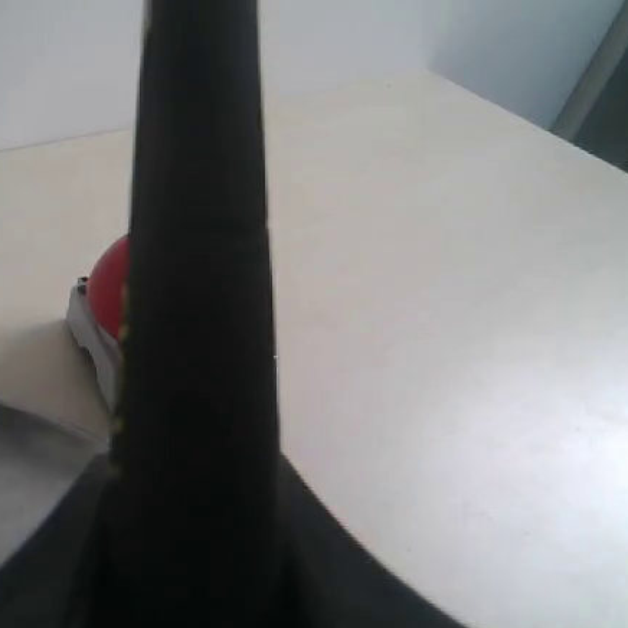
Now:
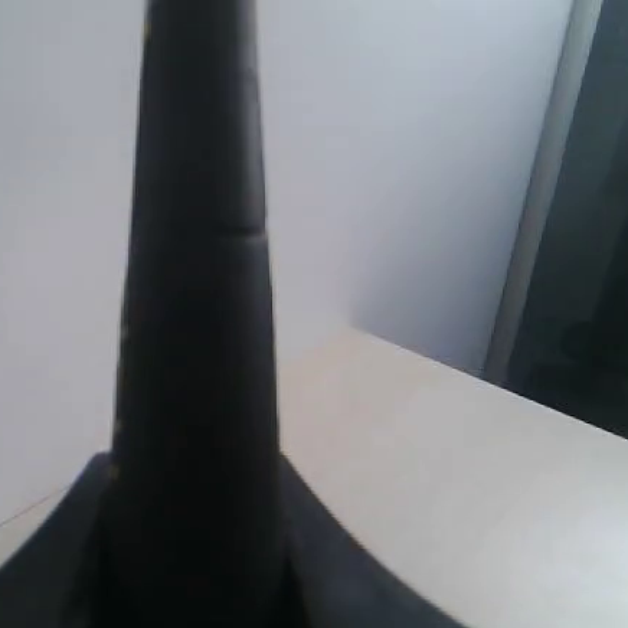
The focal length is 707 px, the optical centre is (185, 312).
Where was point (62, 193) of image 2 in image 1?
out of view
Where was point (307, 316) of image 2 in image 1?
[396, 28]
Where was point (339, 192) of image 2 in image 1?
out of view
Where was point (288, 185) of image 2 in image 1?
out of view
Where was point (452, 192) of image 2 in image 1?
out of view
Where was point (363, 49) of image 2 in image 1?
out of view
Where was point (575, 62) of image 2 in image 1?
out of view
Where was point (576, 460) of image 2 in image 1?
out of view
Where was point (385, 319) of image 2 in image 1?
[461, 78]
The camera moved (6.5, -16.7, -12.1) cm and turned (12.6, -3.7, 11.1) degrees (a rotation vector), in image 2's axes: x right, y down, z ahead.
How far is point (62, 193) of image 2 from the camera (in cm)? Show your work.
In image 1: out of view, so can't triangulate
Depth by eye ≈ 55.4 cm
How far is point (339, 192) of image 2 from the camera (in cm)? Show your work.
In image 1: out of view, so can't triangulate
Depth by eye ≈ 81.8 cm
